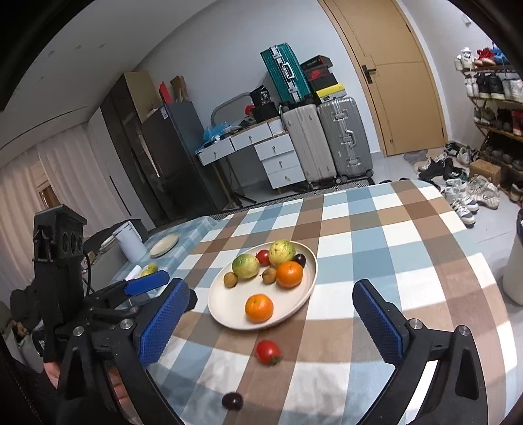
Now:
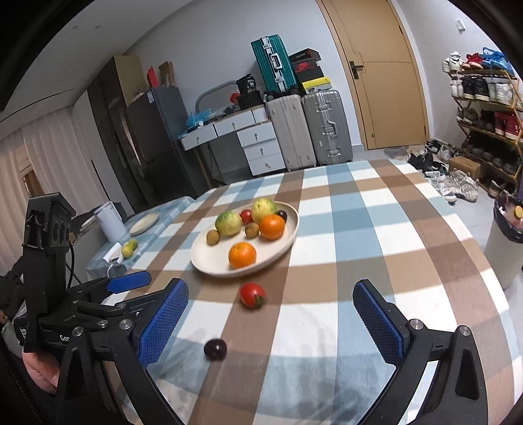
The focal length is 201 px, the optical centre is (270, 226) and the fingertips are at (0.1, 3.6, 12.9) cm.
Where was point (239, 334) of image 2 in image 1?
[254, 387]
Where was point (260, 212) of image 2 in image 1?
[277, 257]
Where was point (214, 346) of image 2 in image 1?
[231, 400]
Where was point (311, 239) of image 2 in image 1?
[329, 288]
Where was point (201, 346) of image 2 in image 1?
[220, 397]
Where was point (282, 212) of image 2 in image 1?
[301, 255]
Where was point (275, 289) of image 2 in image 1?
[291, 345]
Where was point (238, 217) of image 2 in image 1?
[255, 260]
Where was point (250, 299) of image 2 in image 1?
[266, 357]
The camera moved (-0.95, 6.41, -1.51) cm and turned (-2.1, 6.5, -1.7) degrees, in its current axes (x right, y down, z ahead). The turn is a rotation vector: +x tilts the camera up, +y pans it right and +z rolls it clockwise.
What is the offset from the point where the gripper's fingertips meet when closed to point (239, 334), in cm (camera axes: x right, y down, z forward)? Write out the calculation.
In image 1: (254, 387)
Lens distortion: too large to triangulate
Estimated depth: about 20.3 cm
Right of the camera: about -3.6 cm
Down from the camera: about 12.3 cm
From the fingertips = (right, down, depth) - fingertips = (-3.6, 12.3, 20.3) - (0.1, 3.6, 12.9) = (-3.7, 8.7, 7.4) cm
Between the fingers? no
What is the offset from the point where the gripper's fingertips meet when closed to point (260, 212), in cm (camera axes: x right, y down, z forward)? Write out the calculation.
In image 1: (277, 257)
Lens distortion: small
Without the rotation = (277, 257) rotated by (2.1, -6.5, 1.7) degrees = (253, 249)
Parallax in y = 249 - 212 = 37 px
Pixels from centre = 249 - 226 = 23 px
Depth = (focal length * move down - pixels from centre * move ahead) / parallax = (201 * 6.41 - 23 * (-1.51)) / 37 = (1288.41 - (-34.73)) / 37 = 1323.14 / 37 = 35.8 cm
Right of the camera = (x - centre x) * depth / focal length = (260 - 270) * 35.8 / 201 = -1.8 cm
Down from the camera = (y - centre y) * depth / focal length = (212 - 226) * 35.8 / 201 = -2.5 cm
From the fingertips = (right, down, depth) - fingertips = (-1.8, -2.5, 35.8) - (0.1, 3.6, 12.9) = (-1.9, -6.1, 22.9) cm
Between the fingers? no
